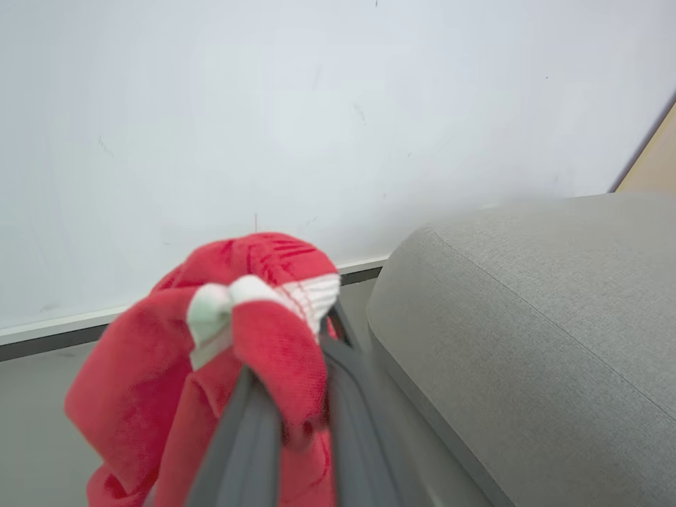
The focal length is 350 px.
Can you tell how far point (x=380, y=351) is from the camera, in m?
0.654

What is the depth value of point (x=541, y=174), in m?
1.151

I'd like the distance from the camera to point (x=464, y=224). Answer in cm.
56.8

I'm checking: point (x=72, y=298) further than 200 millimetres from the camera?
yes

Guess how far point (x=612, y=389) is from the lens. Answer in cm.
37.6

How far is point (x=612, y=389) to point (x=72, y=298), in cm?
76.3

